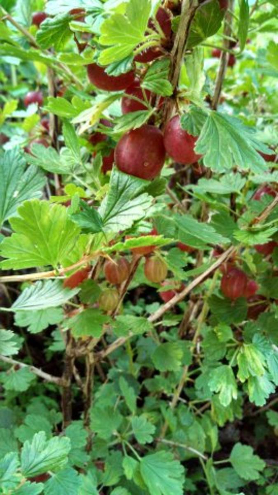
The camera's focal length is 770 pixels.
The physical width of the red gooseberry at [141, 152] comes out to 2 cm.
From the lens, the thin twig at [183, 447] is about 51 cm away.
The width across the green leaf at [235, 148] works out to 3 cm.
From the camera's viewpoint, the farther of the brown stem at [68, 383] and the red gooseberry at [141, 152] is the brown stem.
